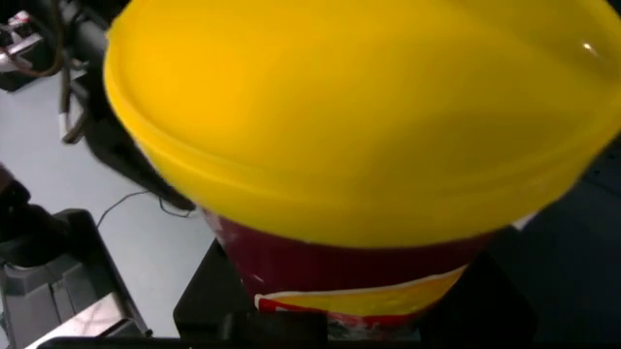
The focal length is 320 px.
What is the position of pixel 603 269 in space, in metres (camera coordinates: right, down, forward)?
(0.256, 0.081, 0.275)

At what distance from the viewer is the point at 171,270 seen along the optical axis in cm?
139.1

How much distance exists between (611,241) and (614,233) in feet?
0.034

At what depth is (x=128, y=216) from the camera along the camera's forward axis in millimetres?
1597

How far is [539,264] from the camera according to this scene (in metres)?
0.283

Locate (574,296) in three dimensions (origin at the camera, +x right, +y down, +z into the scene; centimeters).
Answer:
(22.4, 10.1, 26.5)

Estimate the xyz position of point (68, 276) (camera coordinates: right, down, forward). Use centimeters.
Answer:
(-34.9, 14.8, 46.6)

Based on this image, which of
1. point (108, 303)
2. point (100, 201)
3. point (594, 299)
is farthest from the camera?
point (100, 201)

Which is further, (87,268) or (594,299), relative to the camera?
(87,268)

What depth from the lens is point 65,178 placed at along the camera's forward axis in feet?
5.820

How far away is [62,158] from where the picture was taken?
186.8 centimetres

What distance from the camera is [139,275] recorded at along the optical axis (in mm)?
1410

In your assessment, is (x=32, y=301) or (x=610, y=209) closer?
(x=610, y=209)

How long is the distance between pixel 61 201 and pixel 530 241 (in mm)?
2053

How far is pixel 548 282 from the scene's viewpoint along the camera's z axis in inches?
10.77

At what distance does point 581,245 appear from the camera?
288mm

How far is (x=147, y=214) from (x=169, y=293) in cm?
44.7

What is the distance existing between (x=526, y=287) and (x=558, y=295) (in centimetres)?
2.4

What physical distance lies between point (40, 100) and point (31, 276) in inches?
94.37

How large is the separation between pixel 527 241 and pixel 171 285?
1.377 metres

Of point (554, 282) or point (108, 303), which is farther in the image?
point (108, 303)

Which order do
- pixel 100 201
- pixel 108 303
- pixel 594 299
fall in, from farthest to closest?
pixel 100 201 > pixel 108 303 > pixel 594 299

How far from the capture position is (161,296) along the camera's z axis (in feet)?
4.384
